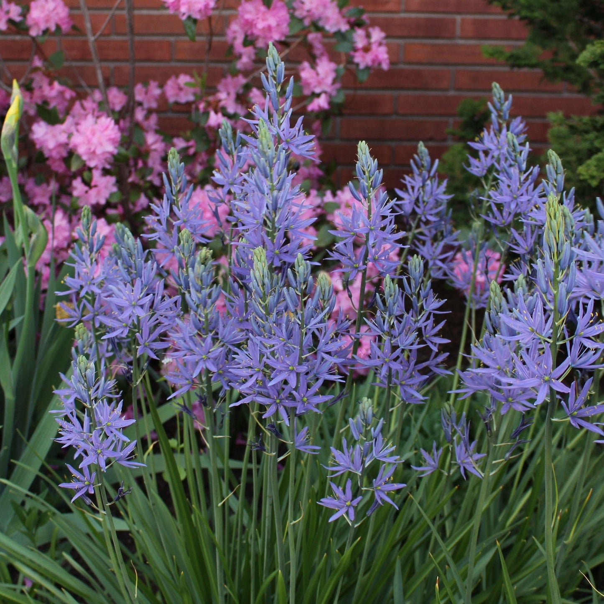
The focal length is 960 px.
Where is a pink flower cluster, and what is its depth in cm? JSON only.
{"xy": [319, 82], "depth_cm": 152.9}
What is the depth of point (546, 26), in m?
1.52
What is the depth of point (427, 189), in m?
1.10
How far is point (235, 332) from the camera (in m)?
0.91
